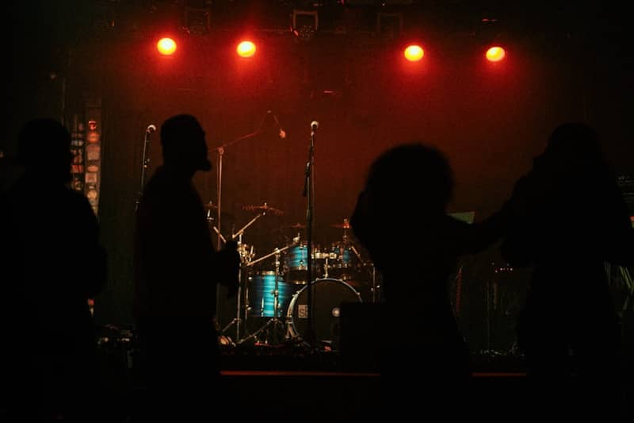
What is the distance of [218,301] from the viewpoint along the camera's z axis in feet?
30.4

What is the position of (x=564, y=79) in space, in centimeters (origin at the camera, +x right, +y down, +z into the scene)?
(362, -192, 1003)

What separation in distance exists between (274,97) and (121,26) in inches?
97.1

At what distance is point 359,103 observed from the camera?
10.5 m

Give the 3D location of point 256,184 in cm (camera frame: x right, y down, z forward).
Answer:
(-94, -42, 1064)

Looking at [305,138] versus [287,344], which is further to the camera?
[305,138]

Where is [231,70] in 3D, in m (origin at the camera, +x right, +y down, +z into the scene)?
(-1.27, -2.08, 10.13)

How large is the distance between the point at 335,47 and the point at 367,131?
4.53 feet

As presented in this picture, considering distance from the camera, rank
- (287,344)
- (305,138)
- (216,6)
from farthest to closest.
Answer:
1. (305,138)
2. (216,6)
3. (287,344)

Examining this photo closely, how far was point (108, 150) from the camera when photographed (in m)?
10.0

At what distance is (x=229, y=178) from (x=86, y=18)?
3041mm

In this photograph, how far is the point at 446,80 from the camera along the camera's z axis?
10195 millimetres

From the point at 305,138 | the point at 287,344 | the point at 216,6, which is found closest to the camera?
the point at 287,344

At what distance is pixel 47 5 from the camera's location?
907cm

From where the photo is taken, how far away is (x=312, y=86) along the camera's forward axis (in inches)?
404

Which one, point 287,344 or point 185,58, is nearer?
point 287,344

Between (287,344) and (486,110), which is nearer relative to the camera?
(287,344)

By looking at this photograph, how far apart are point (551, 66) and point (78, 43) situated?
22.1ft

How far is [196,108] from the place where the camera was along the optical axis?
1027 cm

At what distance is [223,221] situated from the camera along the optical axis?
1008cm

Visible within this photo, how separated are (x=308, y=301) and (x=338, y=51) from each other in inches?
192

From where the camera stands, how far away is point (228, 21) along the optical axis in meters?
9.12

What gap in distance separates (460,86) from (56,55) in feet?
18.8
